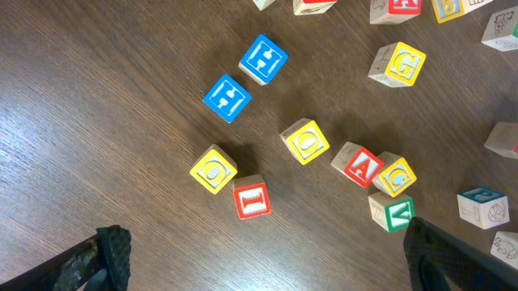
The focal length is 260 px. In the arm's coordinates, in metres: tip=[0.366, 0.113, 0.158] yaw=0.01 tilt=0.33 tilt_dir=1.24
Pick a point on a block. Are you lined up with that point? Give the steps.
Block: pixel (214, 169)
Where the gripper would land: (238, 156)
Gap right in the image ≈ -0.022 m
Gap up in the image ≈ -0.006 m
Image right, in the arm's axes = (cos(yaw), sin(yaw)) = (cos(0.01), sin(0.01)) = (1.000, 0.010)
Image up, in the arm's axes = (-sin(yaw), cos(yaw)) = (-0.010, 1.000)
Move = gap right × image right + gap up × image up = -0.022 × (1.000, 0.010) + (-0.006) × (-0.010, 1.000) = (-0.022, -0.006) m
Target = tip + move = (0.366, 0.113) + (-0.022, -0.006) = (0.344, 0.107) m
Length of the move = √((-0.022)² + (-0.006)²) = 0.023 m
Lined up (within 0.02 m)? 0.023 ≥ 0.02, so no
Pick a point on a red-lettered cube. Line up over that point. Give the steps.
Red-lettered cube: pixel (251, 192)
Where the gripper would land: (238, 156)
Gap right in the image ≈ 0.010 m
Gap up in the image ≈ -0.028 m
Image right, in the arm's axes = (cos(yaw), sin(yaw)) = (cos(0.01), sin(0.01)) = (1.000, 0.010)
Image up, in the arm's axes = (-sin(yaw), cos(yaw)) = (-0.010, 1.000)
Move = gap right × image right + gap up × image up = 0.010 × (1.000, 0.010) + (-0.028) × (-0.010, 1.000) = (0.010, -0.028) m
Target = tip + move = (0.366, 0.113) + (0.010, -0.028) = (0.376, 0.085) m
Length of the move = √(0.010² + (-0.028)²) = 0.030 m
Lined up already (within 0.02 m)? 0.030 ≥ 0.02, so no
